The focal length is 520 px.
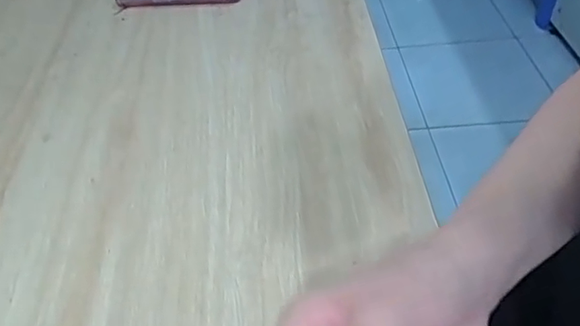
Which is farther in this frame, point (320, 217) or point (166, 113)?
point (166, 113)

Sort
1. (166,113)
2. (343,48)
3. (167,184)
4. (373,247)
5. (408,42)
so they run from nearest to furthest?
(373,247) < (167,184) < (166,113) < (343,48) < (408,42)

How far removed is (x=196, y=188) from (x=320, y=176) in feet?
0.345

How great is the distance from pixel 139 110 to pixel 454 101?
1312 millimetres

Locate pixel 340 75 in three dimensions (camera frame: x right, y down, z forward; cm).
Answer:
(5.0, -8.8, 52.7)

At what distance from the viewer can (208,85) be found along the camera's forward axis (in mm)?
526

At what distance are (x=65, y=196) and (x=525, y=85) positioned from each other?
151.6cm

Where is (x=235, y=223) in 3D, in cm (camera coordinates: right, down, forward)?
(-4.3, 4.7, 41.4)

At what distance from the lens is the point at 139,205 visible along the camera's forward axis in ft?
1.428

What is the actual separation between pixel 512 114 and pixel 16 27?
1.390 meters

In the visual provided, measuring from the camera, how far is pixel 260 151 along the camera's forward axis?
1.526ft

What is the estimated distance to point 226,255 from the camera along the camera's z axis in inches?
15.72

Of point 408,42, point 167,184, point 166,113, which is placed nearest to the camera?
point 167,184

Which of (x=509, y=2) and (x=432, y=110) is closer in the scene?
(x=432, y=110)

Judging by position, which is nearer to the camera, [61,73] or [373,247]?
[373,247]

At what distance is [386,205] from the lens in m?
0.428

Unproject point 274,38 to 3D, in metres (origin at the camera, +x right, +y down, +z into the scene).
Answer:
(-0.017, -0.141, 0.584)

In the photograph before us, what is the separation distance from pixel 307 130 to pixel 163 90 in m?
0.156

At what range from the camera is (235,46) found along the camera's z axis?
1.870 feet

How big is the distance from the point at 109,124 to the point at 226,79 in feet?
0.416

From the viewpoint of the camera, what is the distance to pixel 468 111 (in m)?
1.610

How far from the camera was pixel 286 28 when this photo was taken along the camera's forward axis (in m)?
0.596

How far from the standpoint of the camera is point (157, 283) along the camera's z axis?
0.384 metres
